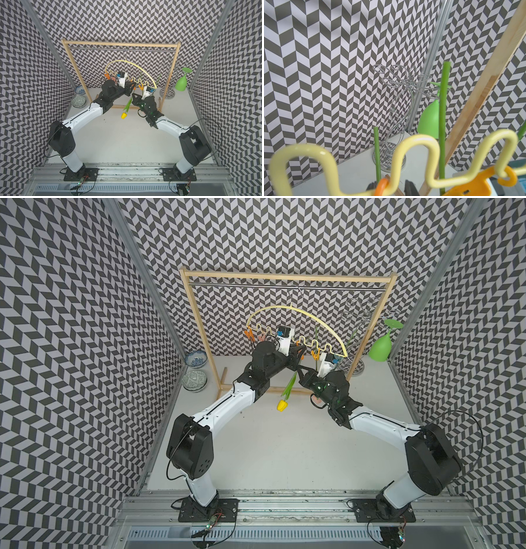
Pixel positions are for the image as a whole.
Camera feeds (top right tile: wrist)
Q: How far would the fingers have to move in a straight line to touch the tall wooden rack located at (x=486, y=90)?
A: Something like 22.1 centimetres.
